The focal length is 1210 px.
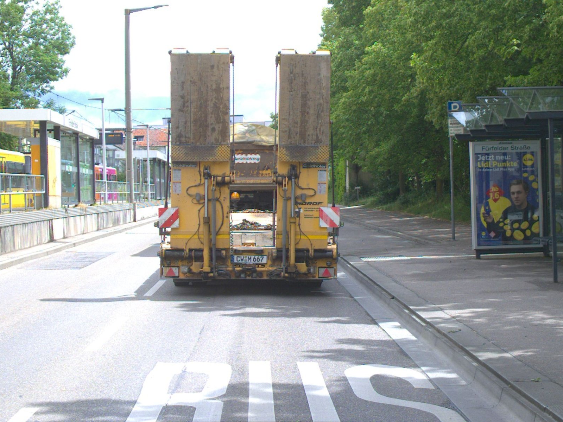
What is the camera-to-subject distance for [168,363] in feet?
34.7

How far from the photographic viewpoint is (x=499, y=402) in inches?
341

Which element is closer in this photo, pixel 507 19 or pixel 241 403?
pixel 241 403

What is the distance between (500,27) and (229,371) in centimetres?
1077

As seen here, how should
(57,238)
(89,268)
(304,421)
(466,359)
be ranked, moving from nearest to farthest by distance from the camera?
(304,421) → (466,359) → (89,268) → (57,238)

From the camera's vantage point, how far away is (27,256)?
2537 centimetres

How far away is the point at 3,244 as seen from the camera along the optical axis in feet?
81.0

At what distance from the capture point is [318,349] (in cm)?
1161

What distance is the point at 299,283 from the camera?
16.8m

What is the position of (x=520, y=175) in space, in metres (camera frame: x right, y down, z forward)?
(4.42, -0.65, 22.36)

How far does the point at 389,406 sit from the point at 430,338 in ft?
12.3

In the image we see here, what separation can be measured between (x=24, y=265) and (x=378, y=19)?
2664 centimetres

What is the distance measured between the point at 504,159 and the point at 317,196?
22.3 ft

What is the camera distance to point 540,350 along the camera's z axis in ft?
33.3

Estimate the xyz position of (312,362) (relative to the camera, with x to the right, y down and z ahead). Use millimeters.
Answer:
(275, 1343, 10759)

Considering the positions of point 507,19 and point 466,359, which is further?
point 507,19

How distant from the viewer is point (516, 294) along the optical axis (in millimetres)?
15293

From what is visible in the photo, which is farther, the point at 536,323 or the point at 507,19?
the point at 507,19

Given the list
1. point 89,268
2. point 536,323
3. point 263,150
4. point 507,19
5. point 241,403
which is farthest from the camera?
point 263,150

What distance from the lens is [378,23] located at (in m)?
46.9

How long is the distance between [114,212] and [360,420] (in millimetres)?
35512

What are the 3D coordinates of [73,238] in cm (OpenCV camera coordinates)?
(-580, 77, 3360)

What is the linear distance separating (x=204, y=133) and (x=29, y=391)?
7726 mm
